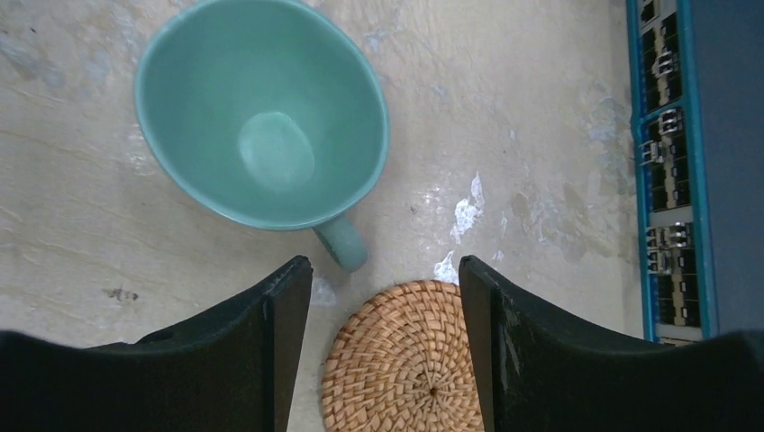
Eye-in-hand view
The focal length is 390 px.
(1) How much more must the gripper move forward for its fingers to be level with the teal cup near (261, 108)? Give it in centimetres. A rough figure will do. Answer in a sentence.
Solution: Moving straight along its axis, the tool tip reaches the level of the teal cup near (261, 108) after 8cm.
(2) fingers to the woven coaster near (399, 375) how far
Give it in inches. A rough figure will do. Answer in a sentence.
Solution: Measured from the fingertips, the woven coaster near (399, 375) is 3in away.
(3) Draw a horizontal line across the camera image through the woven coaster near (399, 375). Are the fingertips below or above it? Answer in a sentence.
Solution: The fingertips appear above the woven coaster near (399, 375) in the camera image.
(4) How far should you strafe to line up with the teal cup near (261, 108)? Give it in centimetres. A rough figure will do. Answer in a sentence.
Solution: The arm's lateral step to align the jaws with the teal cup near (261, 108) is 6cm left.
